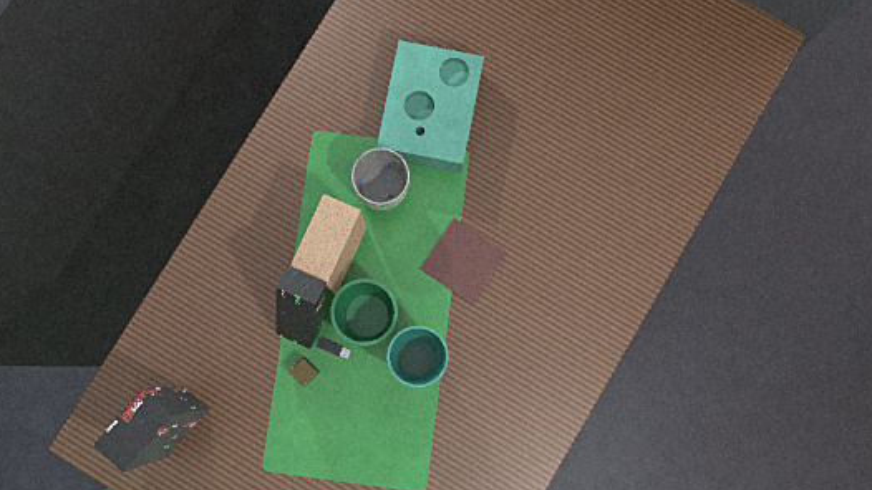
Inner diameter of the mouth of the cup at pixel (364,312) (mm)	76
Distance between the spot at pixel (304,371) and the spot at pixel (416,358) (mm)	150
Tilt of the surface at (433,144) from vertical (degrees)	90
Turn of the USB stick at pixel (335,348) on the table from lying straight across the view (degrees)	23
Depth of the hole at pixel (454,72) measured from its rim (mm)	13
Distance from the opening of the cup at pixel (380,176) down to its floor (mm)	65
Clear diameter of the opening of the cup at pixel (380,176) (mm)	70
